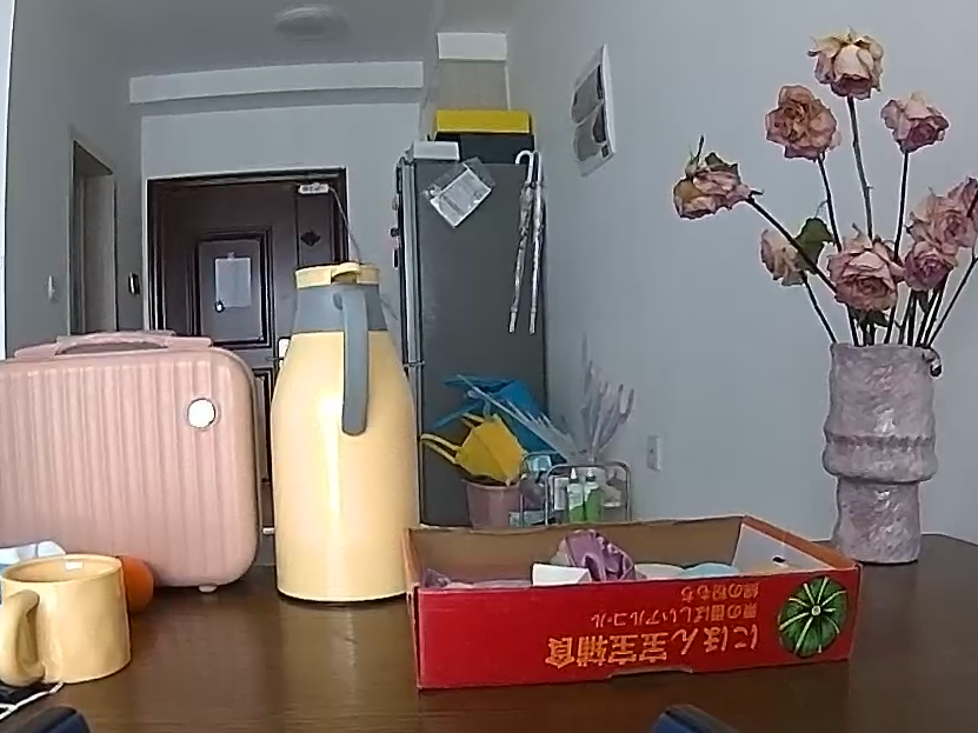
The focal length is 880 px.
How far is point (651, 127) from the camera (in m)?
2.05
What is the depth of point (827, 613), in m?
0.57
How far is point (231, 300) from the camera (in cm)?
503.8
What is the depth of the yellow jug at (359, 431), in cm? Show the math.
True span: about 13.4 cm
Edge pixels: (269, 435), (414, 430)
Span in pixels = sqrt((414 - 269)^2 + (435 - 430)^2) = 145 px
Depth = focal length * true span / span in pixels = 880 * 13.4 / 145 = 81.3 cm
